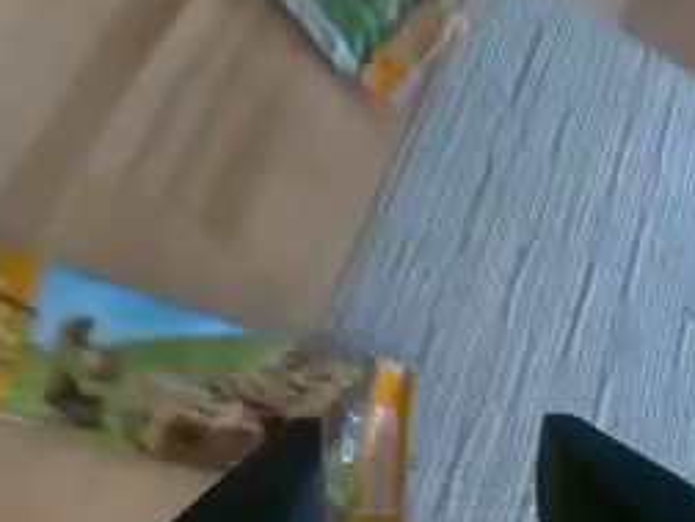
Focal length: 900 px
Guess how far the spot at pixel (517, 316) is from the lens. No need to be exact. The spot at pixel (517, 316) appears at a camera distance of 24 cm.
Can you see whether the spot at pixel (434, 106) or the spot at pixel (175, 296) is farther from the camera? Looking at the spot at pixel (434, 106) and the spot at pixel (175, 296), the one further back is the spot at pixel (434, 106).
what depth is the spot at pixel (78, 64) at
No need to be exact. From the lens, the spot at pixel (78, 64) is about 22 cm away.
